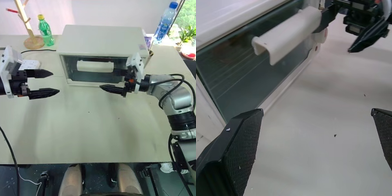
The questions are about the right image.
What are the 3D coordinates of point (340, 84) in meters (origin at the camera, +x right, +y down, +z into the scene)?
(0.104, -0.031, 0.355)

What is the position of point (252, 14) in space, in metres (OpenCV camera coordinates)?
(-0.045, -0.091, 0.176)

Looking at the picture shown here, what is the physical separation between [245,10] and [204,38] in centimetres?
5.5

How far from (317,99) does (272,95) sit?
91 mm

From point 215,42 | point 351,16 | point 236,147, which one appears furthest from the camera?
point 351,16

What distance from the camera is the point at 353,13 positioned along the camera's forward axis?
0.240 m

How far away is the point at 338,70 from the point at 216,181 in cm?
36.6

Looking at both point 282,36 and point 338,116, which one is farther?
point 338,116

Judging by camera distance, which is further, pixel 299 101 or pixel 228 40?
pixel 299 101

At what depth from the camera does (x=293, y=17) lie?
0.219m

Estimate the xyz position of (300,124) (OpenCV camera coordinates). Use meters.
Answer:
(0.012, 0.047, 0.289)

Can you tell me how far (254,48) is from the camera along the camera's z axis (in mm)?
182

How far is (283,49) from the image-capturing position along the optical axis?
19.0cm

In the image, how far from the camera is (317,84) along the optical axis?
35.5 cm

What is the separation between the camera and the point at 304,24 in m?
0.211

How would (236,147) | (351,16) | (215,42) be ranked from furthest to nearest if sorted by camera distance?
(351,16)
(215,42)
(236,147)

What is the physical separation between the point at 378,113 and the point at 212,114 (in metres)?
0.180

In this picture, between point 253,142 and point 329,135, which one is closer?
point 253,142

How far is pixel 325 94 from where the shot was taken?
0.335 meters

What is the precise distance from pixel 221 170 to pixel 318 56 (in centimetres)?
39.8

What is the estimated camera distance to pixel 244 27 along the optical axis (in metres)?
0.184

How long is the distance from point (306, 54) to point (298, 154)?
0.712 feet

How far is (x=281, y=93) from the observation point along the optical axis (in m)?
0.335
